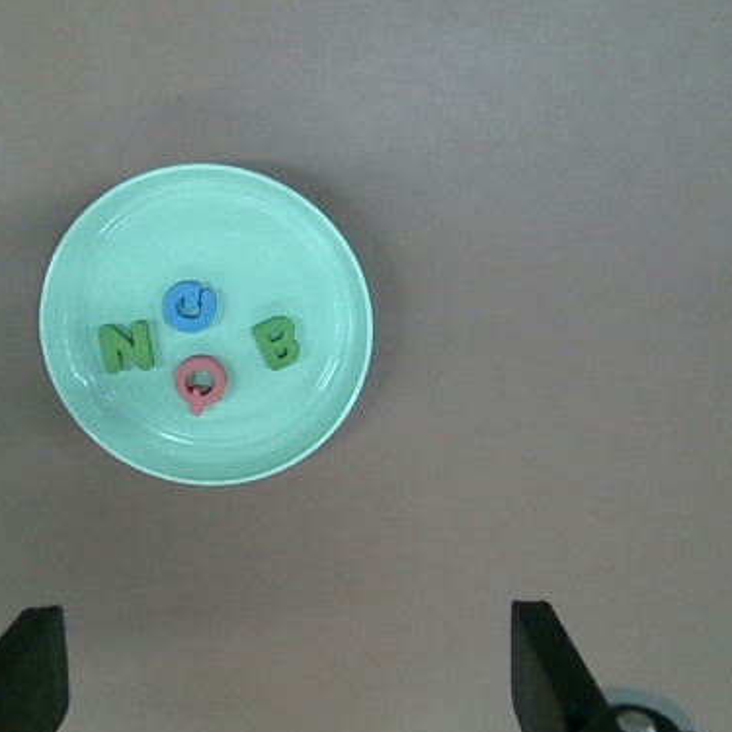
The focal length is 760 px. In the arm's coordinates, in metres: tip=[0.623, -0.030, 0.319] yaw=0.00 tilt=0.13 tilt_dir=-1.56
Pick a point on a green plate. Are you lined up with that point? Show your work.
Green plate: at (276, 305)
Where the gripper would land: (314, 314)
Gap right in the image ≈ -0.024 m
Gap up in the image ≈ 0.006 m
Image right, in the arm's axes = (cos(yaw), sin(yaw)) = (cos(0.00), sin(0.00)) = (1.000, 0.000)
Image up, in the arm's axes = (-sin(yaw), cos(yaw)) = (0.000, 1.000)
Move = gap right * image right + gap up * image up = -0.024 * (1.000, 0.000) + 0.006 * (0.000, 1.000) = (-0.024, 0.006) m
Target = tip + move = (0.623, -0.030) + (-0.024, 0.006) = (0.599, -0.024) m
Length of the move = sqrt((-0.024)^2 + 0.006^2) = 0.025 m
Lined up (within 0.02 m)? 0.025 >= 0.02, so no
